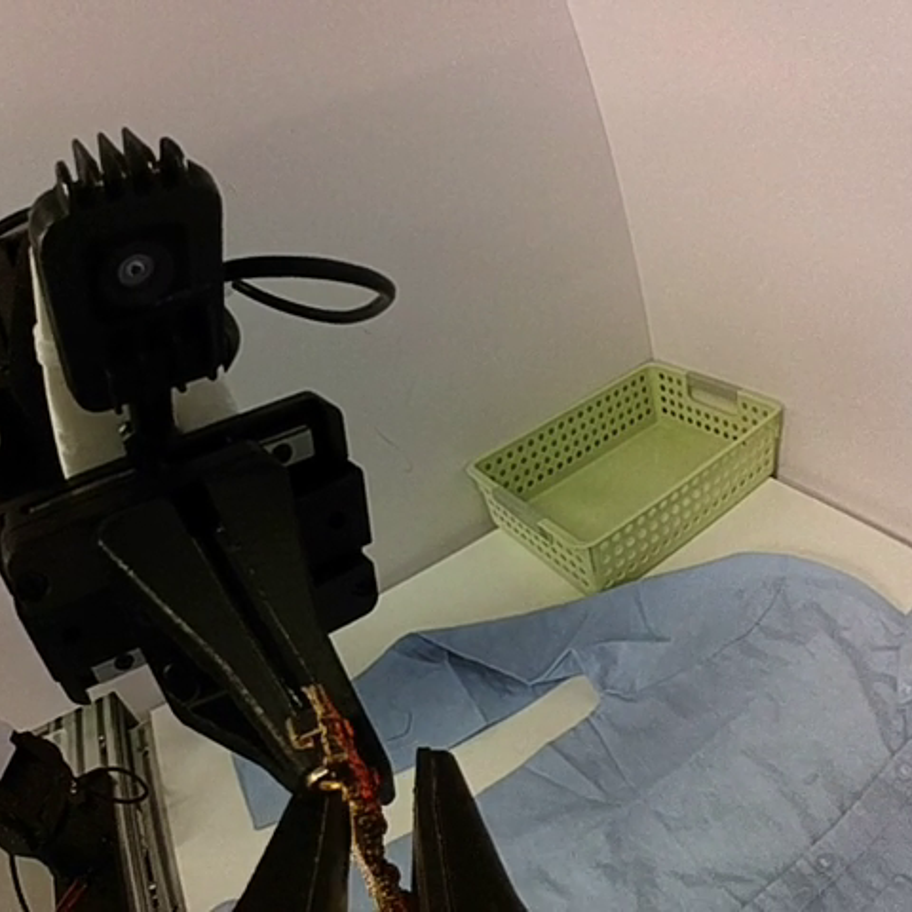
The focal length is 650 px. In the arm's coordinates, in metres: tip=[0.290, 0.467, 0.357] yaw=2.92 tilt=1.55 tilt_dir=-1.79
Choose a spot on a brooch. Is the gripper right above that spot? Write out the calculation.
Brooch: at (373, 827)
Going straight down, the gripper lands at: (378, 803)
Offset right in the picture ~ -0.002 m
Offset up in the picture ~ -0.003 m
Picture right, in the arm's axes = (cos(yaw), sin(yaw)) = (cos(2.92), sin(2.92)) = (-0.976, 0.220)
Picture up, in the arm's axes = (-sin(yaw), cos(yaw)) = (-0.220, -0.976)
Move = offset right * picture right + offset up * picture up = -0.002 * (-0.976, 0.220) + (-0.003) * (-0.220, -0.976) = (0.003, 0.002) m
Target = tip + move = (0.290, 0.467) + (0.003, 0.002) = (0.293, 0.469) m
Length of the move = sqrt(0.003**2 + 0.002**2) = 0.004 m
Lined up (within 0.02 m)? 0.004 < 0.02, so yes
